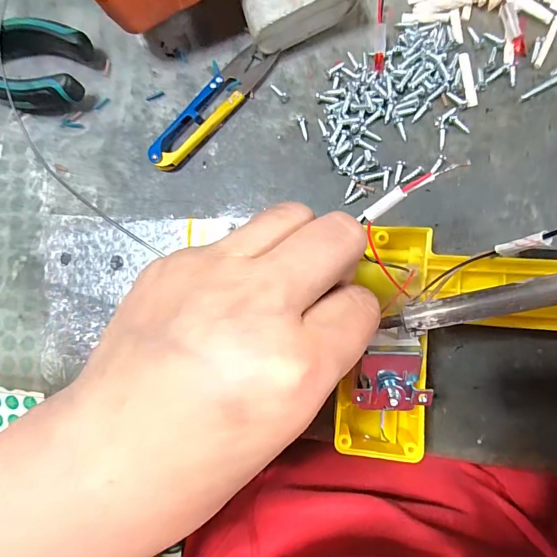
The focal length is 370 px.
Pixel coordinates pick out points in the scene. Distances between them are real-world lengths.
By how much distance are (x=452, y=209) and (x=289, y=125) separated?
0.355ft

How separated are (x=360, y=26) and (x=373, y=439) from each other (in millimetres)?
242

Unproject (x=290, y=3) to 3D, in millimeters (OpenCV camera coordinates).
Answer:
(7, -149, 202)

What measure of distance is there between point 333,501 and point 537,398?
0.577ft

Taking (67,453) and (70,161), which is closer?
(67,453)

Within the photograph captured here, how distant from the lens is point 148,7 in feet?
0.66

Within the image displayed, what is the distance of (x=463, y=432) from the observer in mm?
201

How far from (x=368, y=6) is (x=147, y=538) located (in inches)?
11.06

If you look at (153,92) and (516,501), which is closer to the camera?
(153,92)

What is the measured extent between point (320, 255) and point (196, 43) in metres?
0.20

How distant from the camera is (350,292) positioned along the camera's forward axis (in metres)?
0.12

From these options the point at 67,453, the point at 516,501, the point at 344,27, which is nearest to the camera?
the point at 67,453

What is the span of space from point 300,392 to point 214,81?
0.21 metres

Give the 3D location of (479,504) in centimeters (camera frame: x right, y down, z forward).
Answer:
(16.3, 18.3, 30.1)

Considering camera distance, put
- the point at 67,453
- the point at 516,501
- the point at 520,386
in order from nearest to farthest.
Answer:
1. the point at 67,453
2. the point at 520,386
3. the point at 516,501

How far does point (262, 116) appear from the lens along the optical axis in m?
0.23

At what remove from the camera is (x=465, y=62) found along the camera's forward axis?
21.4 centimetres

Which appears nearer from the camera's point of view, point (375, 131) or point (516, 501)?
point (375, 131)

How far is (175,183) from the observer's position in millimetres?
235

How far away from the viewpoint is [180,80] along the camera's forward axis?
239 millimetres

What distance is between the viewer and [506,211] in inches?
8.17

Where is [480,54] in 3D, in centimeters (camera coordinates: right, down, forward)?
(11.6, -12.8, 21.3)

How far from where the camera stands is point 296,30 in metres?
0.22
